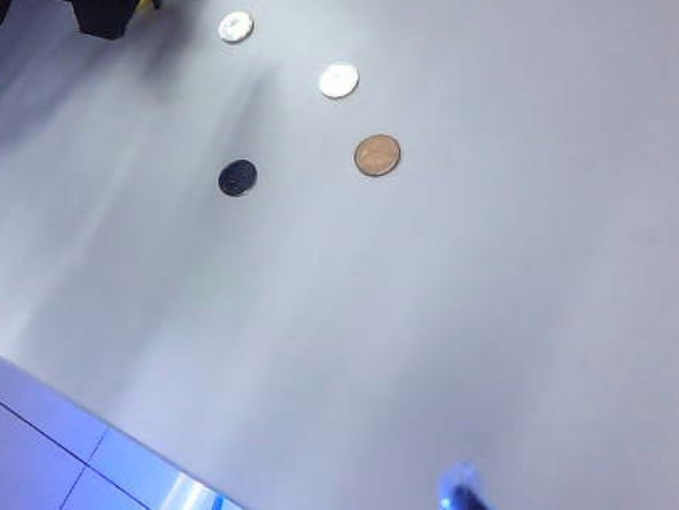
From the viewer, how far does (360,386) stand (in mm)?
285

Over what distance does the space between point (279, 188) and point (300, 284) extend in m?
0.048

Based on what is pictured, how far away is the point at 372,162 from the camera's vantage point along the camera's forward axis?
1.047 ft

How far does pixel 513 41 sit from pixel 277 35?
0.376 ft

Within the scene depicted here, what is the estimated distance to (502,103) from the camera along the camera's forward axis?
31.4 centimetres

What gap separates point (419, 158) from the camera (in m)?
0.314

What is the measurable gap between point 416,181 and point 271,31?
118mm

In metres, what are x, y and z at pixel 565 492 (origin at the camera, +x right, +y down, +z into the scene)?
(0.073, 0.077, 0.253)

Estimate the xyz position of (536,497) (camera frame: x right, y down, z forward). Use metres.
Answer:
(0.064, 0.079, 0.255)

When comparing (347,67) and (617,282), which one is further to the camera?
(347,67)

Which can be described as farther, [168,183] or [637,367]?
[168,183]

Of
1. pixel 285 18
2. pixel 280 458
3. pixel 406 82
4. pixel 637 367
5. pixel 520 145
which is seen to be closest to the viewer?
pixel 637 367

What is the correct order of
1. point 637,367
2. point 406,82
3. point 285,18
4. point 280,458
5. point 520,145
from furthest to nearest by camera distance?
point 285,18 > point 406,82 > point 520,145 > point 280,458 > point 637,367

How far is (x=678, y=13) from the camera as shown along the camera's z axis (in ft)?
1.009

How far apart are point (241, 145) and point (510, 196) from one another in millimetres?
125

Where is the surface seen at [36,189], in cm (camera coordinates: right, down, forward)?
(-15.5, -3.3, 36.8)

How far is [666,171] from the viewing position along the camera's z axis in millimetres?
284

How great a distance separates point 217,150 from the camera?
1.135ft

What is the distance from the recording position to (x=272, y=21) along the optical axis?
1.205ft

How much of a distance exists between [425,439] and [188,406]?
0.096m

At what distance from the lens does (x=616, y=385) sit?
0.857ft

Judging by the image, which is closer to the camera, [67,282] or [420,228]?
[420,228]

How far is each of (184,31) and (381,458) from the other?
24.1 cm
